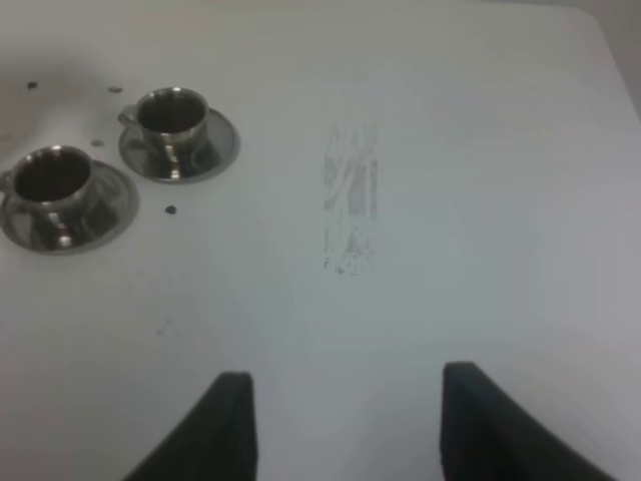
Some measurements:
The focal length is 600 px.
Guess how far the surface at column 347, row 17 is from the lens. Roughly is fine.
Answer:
65 centimetres
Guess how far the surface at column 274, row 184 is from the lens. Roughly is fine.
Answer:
49 centimetres
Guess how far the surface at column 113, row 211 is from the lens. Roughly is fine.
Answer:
45 centimetres
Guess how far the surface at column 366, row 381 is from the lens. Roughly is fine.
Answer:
38 centimetres
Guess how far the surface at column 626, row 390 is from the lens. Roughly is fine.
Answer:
10 centimetres
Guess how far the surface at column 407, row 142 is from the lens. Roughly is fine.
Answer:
53 centimetres
